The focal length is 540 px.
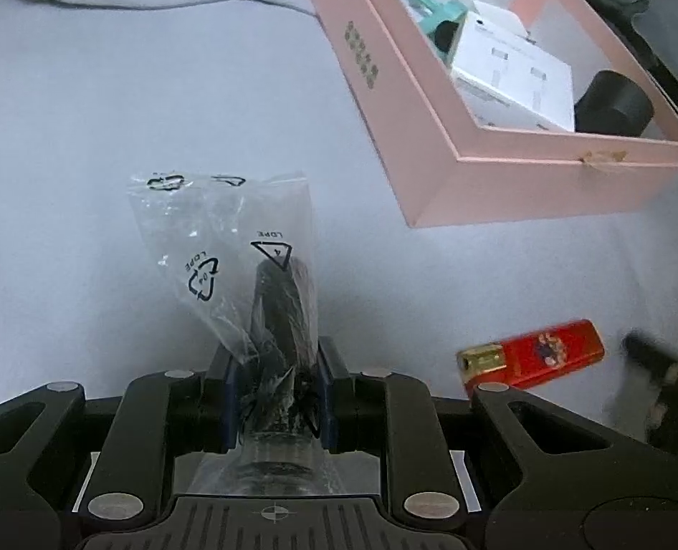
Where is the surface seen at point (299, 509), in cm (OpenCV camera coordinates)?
(-0.4, 3.0, 6.4)

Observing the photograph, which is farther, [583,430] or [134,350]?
[134,350]

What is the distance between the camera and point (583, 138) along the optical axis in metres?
0.230

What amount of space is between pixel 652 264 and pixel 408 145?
0.182 meters

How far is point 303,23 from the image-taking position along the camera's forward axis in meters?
0.317

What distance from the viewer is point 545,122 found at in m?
0.228

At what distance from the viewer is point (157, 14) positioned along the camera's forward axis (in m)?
0.287

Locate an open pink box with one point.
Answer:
(479, 122)

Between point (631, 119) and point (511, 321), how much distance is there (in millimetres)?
157

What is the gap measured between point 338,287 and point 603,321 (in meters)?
0.145

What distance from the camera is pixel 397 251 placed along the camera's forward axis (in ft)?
0.803

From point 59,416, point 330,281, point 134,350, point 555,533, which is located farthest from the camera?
point 330,281

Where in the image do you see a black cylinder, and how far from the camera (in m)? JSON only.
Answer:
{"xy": [616, 104], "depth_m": 0.286}

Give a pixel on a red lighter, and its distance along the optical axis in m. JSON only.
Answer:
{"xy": [533, 354], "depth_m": 0.227}

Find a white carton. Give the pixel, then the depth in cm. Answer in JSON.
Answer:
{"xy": [515, 71], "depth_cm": 24.0}

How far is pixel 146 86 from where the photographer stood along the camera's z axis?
251 millimetres

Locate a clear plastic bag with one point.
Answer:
(228, 251)

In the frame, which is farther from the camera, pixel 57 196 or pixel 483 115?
pixel 483 115

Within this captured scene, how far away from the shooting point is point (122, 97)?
242 mm

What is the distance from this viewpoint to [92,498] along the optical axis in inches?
2.42

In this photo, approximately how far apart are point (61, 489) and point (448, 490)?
0.191 feet

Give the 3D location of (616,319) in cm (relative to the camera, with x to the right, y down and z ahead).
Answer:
(14.9, 2.6, 26.5)
